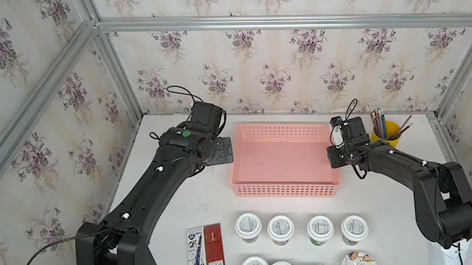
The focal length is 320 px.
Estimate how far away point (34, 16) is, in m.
0.75
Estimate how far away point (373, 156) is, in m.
0.73
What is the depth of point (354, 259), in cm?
82.0
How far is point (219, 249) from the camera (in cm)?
88.1
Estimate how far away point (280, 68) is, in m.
1.13
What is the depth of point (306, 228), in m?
0.86
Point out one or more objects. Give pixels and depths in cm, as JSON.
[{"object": "red pencil box", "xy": [216, 260], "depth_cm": 86.0}, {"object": "pencils in cup", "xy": [375, 114], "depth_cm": 99.4}]
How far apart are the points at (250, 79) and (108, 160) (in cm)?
56.3
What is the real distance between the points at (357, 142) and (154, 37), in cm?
72.0
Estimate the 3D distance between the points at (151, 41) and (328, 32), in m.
0.57
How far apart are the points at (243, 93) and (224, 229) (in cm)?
52.0
